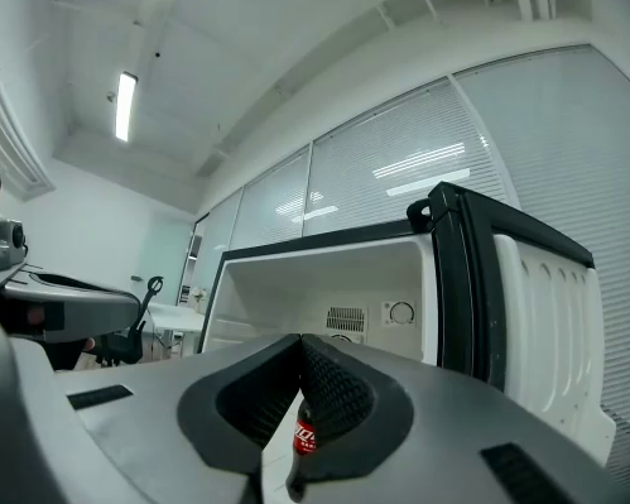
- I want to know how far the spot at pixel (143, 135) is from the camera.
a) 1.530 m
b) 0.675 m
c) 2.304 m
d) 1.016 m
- c)
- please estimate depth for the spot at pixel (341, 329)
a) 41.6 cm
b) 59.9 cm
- a)
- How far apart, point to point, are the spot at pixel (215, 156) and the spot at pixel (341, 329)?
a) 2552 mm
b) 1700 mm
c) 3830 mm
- c)
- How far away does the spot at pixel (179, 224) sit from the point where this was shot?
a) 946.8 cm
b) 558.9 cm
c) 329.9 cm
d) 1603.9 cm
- c)
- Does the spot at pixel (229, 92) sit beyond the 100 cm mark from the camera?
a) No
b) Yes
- b)
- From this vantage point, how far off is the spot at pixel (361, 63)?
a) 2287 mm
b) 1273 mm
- b)
